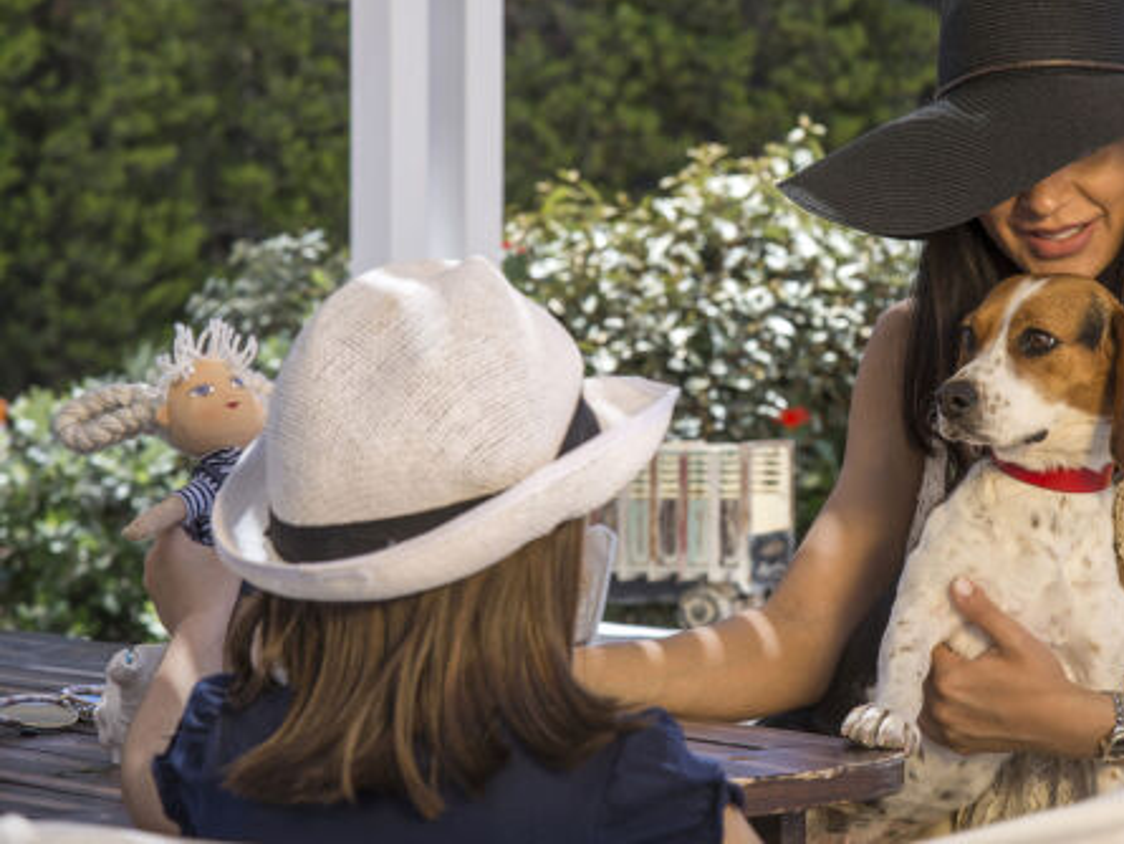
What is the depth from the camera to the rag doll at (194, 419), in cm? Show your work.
Edge pixels: (78, 452), (250, 335)
Real size across the view ≈ 21.9 cm
Size in pixels = √((250 − 78)² + (452 − 335)²) = 208 px
Focal length ≈ 1890 px
Distance = focal length × real size ÷ size in pixels = 1890 × 21.9 ÷ 208 = 199.0 cm
